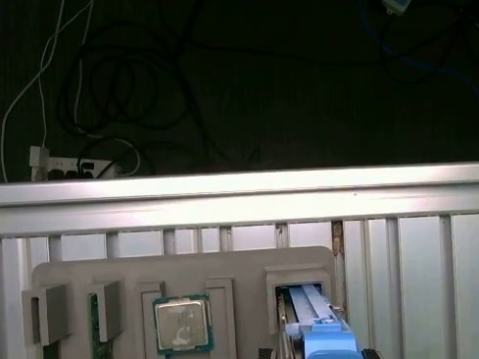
Prompt: If arms enter from the left and right edges of the photo and the nearer arm always does the grasp, should the left arm take the disk?
(A) no (B) yes
Response: (A)

Prompt: Is more or less of the disk found on the photo's right half than on its left half?
(A) less (B) more
Response: (B)

Prompt: If the processor chip located at x=183, y=325 were perfectly sharp in this shot, would any blur on the disk come from it being behind the focus or in front of the focus?
(A) in front of the focus (B) behind the focus
Response: (A)

Prompt: Before grasping, the arm should get the grey holder tray located at x=120, y=275 into the image centre. Should the camera yaw left or right?
(A) right (B) left
Response: (B)

